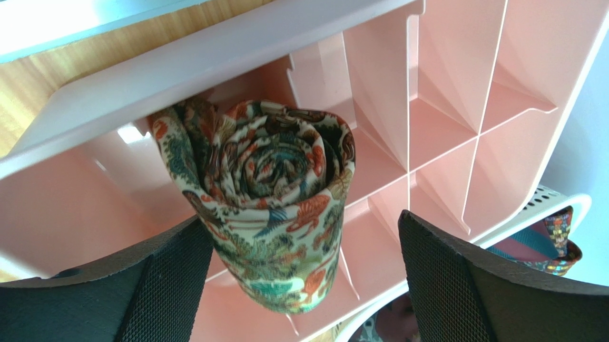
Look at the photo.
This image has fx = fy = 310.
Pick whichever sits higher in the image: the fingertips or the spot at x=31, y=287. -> the fingertips
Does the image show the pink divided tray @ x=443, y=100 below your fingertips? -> no
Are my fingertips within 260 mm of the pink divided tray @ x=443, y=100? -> yes
